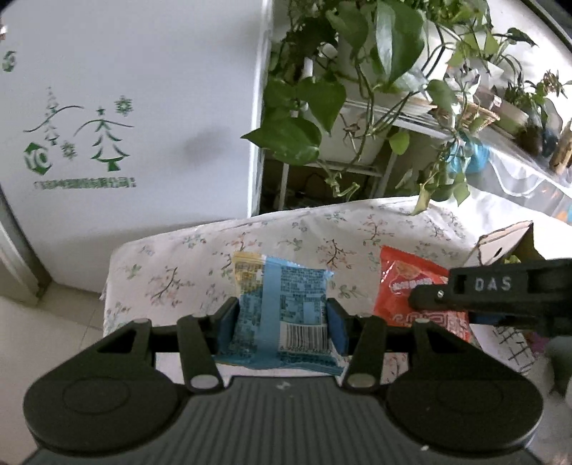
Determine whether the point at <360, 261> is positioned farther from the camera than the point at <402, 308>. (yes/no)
yes
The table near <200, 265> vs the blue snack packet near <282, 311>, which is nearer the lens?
The nearer one is the blue snack packet.
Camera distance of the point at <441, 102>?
Looks like 0.23 m.
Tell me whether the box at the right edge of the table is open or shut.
The box is open at the top.
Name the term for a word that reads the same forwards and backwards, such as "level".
Such a word is called a palindrome.
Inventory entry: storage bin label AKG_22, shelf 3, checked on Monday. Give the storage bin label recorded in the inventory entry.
AKG_22
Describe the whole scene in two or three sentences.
A black gripper reaches over a table covered with a pale floral cloth, with a blue packet between its fingers and a red packet further back on the right. Behind the table are a white panel-like surface with green markings and a shelf of trailing green plants. An open box with printed sides sits at the right edge.
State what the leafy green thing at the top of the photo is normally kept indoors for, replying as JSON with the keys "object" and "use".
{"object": "potted plant", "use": "decorating a room"}
